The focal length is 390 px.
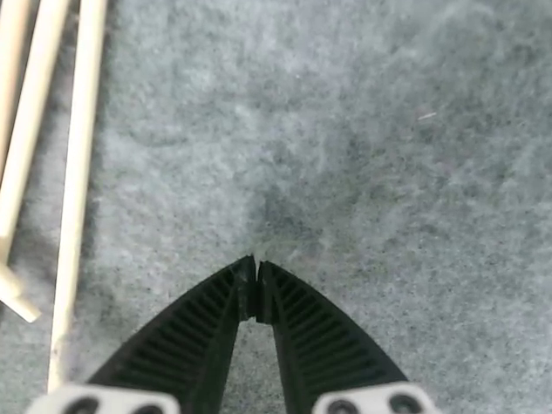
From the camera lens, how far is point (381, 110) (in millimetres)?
112

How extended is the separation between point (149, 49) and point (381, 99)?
6.5 cm

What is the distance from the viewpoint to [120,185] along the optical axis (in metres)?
0.121

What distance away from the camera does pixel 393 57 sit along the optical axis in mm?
107

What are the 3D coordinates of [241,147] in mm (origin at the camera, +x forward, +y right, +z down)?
(116, -10, -18)

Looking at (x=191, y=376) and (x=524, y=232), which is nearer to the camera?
(x=191, y=376)

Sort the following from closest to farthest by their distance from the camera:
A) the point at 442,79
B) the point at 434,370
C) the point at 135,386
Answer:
the point at 135,386, the point at 442,79, the point at 434,370

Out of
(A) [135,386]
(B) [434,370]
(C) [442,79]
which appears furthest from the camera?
(B) [434,370]

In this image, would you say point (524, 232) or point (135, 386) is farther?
point (524, 232)

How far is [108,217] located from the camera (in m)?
0.124

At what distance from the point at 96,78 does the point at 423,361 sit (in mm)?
142

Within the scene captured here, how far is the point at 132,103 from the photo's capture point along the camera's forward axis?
0.113 metres

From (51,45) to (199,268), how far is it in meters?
0.076

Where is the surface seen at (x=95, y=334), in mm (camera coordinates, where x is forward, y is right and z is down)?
(138, -63, 44)

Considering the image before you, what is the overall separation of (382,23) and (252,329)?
0.104 m

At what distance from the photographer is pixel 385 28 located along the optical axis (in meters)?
0.105

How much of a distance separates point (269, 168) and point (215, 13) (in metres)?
0.044

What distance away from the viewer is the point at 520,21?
0.103 metres

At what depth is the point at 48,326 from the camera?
138 millimetres

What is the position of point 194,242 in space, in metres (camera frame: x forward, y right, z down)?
(0.127, -0.026, 0.011)

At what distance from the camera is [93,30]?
10.4cm

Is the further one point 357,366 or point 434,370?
point 434,370

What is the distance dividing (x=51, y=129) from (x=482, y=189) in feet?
0.423
